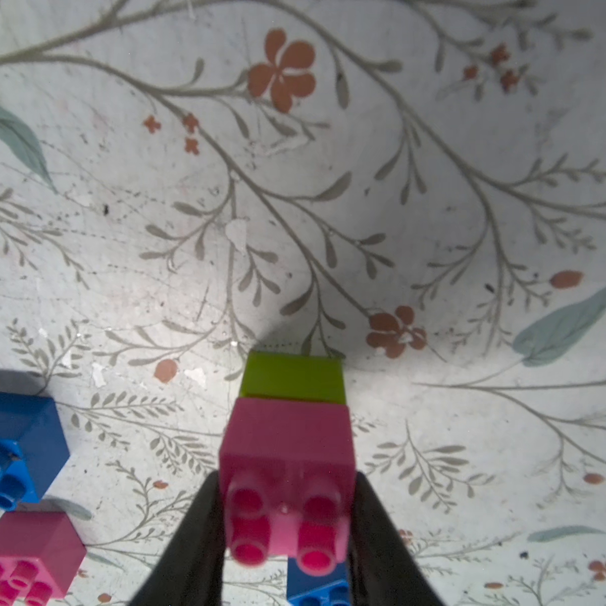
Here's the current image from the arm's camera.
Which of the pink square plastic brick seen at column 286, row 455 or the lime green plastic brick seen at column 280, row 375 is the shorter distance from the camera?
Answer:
the pink square plastic brick
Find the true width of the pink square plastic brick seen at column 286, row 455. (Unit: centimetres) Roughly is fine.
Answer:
3 centimetres
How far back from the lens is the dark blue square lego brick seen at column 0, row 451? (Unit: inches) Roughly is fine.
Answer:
5 inches
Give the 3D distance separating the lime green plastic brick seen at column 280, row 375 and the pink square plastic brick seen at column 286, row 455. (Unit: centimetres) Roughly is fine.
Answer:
3 centimetres
